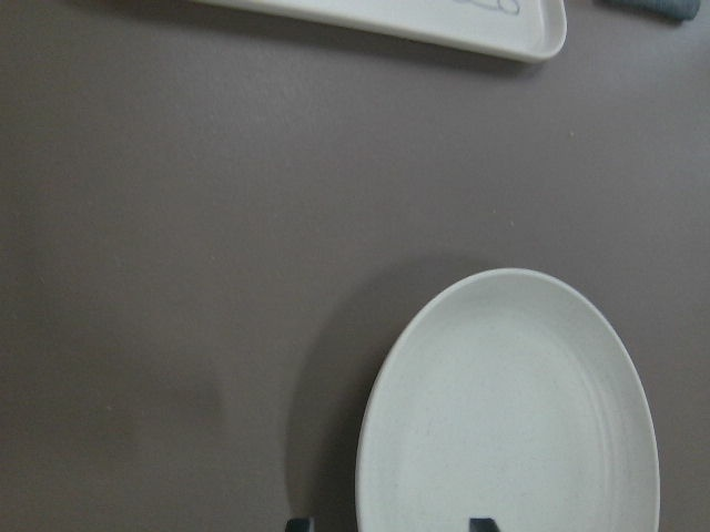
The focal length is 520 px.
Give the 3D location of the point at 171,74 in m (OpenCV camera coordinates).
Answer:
(-0.074, -0.078, 0.206)

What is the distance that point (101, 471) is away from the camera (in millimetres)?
178

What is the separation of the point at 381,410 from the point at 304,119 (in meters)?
0.131

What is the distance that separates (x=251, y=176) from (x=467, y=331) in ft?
0.410

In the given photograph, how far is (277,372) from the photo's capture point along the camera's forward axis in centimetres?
21.0

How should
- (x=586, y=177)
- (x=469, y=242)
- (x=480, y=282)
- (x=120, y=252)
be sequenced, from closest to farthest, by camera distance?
(x=120, y=252) < (x=480, y=282) < (x=469, y=242) < (x=586, y=177)

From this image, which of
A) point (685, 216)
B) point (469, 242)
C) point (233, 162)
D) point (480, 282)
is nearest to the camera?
point (233, 162)

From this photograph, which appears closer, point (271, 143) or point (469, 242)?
point (271, 143)

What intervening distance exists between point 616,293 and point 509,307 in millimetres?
94

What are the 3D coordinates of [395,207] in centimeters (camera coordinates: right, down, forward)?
(1.9, -2.9, 24.7)

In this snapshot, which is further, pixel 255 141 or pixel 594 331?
pixel 594 331

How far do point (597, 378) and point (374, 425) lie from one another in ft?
0.485

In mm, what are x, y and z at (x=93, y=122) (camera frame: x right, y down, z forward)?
(-97, -55, 191)

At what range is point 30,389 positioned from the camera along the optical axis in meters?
0.171

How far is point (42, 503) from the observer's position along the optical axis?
0.169 metres

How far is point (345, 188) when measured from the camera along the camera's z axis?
236 mm

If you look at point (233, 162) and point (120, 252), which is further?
point (233, 162)

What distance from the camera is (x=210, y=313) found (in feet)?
0.659

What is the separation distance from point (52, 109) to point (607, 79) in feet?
1.032

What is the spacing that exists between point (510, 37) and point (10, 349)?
0.289m

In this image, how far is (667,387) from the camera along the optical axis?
323 millimetres

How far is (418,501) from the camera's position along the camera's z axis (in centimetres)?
22.6

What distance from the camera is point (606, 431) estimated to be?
0.285 m
